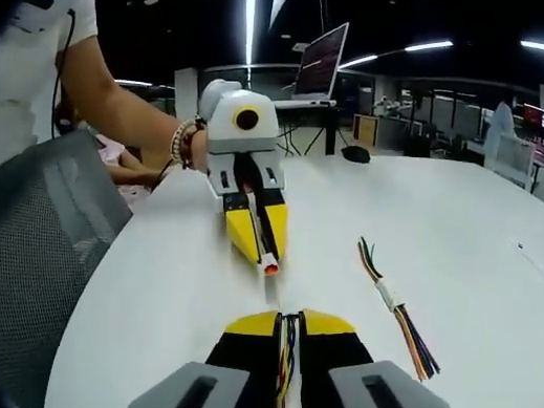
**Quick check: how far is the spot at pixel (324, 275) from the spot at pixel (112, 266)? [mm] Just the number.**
234

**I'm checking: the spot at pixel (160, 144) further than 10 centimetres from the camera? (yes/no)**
Yes

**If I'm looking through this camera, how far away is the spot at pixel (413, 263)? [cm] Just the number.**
19.3

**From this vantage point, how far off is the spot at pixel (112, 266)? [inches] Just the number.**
7.9

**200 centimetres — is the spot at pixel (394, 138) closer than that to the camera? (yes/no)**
No

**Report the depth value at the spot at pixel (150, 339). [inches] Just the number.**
5.0

